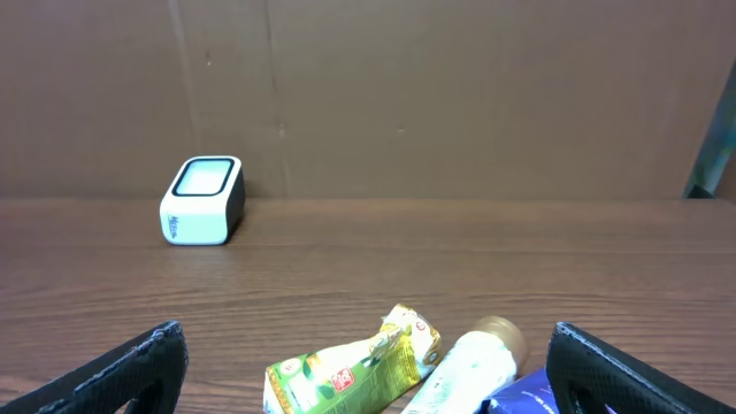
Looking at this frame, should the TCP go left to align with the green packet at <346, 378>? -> yep
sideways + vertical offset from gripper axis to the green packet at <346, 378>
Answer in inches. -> left 0.5, down 5.5
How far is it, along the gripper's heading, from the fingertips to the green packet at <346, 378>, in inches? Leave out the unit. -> 4.2
